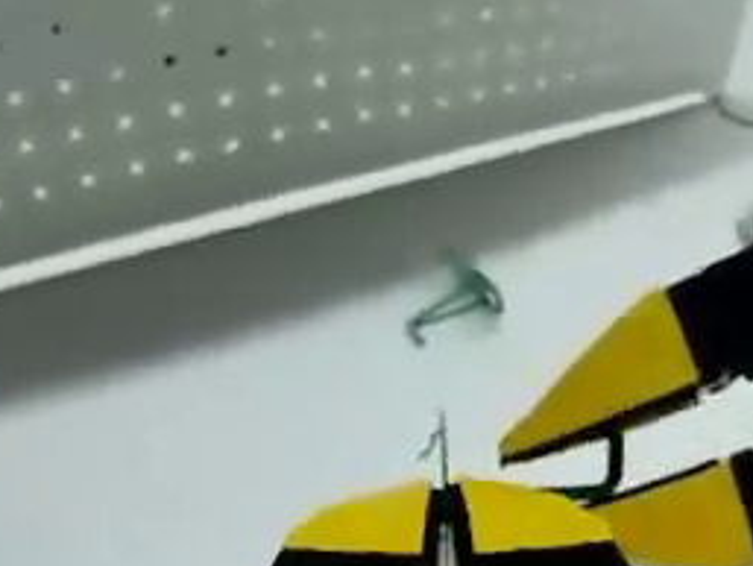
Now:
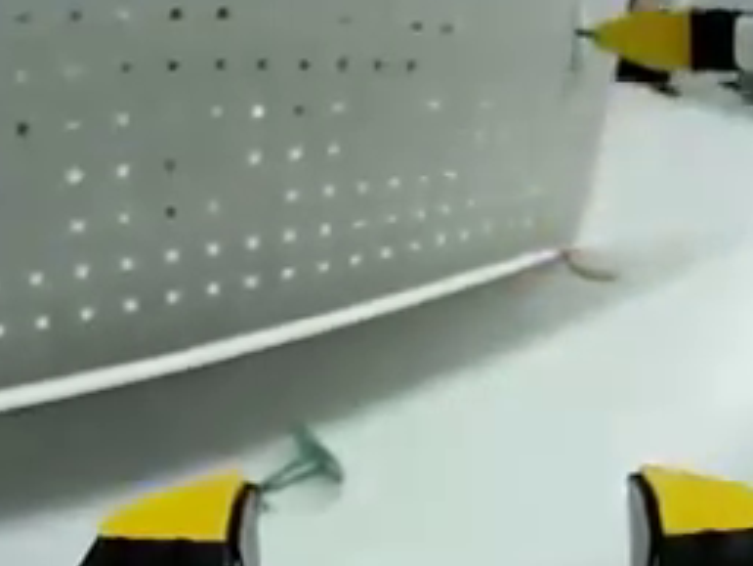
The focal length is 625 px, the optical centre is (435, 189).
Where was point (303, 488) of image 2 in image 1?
[462, 320]
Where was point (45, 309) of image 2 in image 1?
[187, 142]
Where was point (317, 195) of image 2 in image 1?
[473, 19]
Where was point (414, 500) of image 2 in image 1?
[575, 332]
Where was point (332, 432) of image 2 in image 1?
[493, 262]
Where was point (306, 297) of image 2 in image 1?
[459, 126]
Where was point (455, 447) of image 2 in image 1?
[615, 280]
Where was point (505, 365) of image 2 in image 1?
[662, 200]
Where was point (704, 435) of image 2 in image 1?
out of view
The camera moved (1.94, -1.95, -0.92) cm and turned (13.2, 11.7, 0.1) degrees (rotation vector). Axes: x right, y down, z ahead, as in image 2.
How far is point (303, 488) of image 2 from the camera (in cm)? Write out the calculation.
Same point in image 1: (462, 320)
Lens distortion: too large to triangulate
Depth by eye ≈ 27.1 cm
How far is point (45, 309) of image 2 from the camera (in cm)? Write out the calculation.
Same point in image 1: (187, 142)
Lens distortion: too large to triangulate
Depth by eye ≈ 27.2 cm
